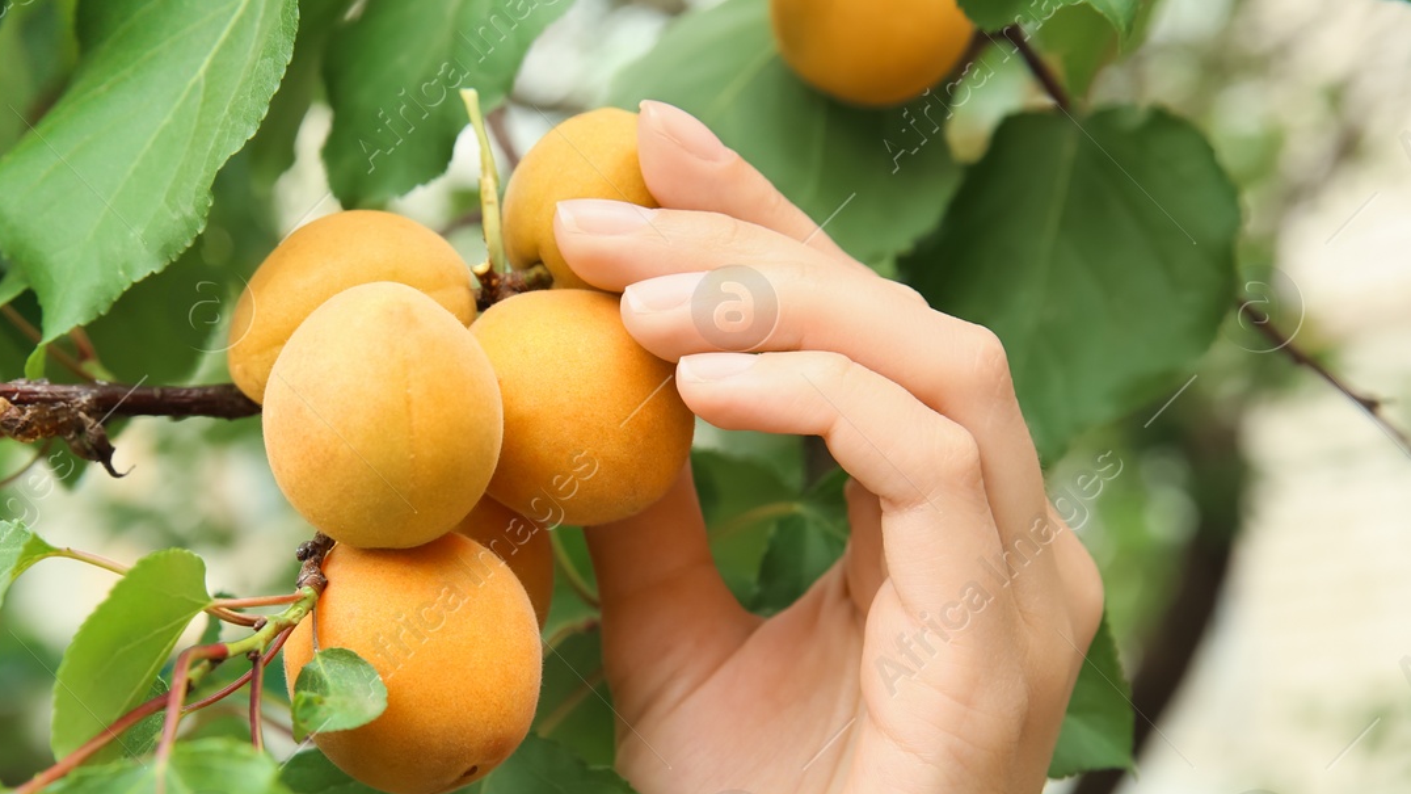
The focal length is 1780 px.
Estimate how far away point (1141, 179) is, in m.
0.452
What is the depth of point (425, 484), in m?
0.291
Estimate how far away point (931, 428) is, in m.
0.316
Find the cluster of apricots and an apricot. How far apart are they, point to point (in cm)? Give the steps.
Cluster of apricots: at (449, 449), depth ≈ 29.1 cm
Apricot: at (382, 417), depth ≈ 28.8 cm
Offset across the image ≈ 1.2 cm
Depth offset = 29.1 - 28.8 = 0.3 cm
Distance = √(offset across the image² + depth offset²) = √(1.2² + 0.3²) = 1.2 cm
